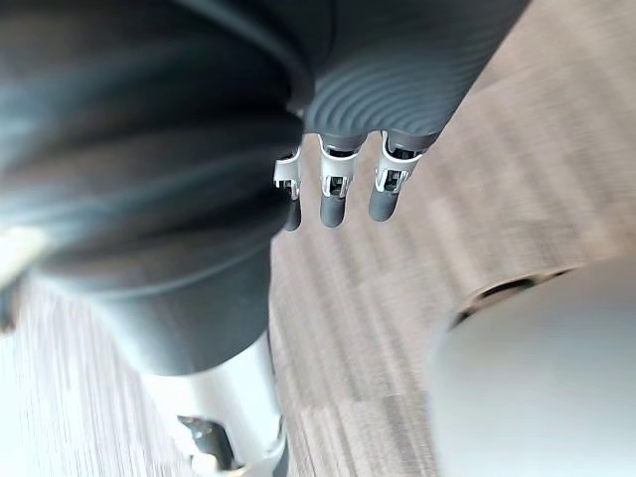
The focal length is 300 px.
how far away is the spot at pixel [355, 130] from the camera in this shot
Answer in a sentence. The photo places the spot at pixel [355, 130] at a depth of 8.3 cm.
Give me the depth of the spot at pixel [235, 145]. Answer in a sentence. The depth at the spot at pixel [235, 145] is 4.4 cm.
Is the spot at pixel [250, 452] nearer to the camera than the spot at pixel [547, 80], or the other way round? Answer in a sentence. Weighing the spot at pixel [547, 80] against the spot at pixel [250, 452] for camera distance, the nearer is the spot at pixel [250, 452].
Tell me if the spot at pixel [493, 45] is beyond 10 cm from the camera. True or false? false
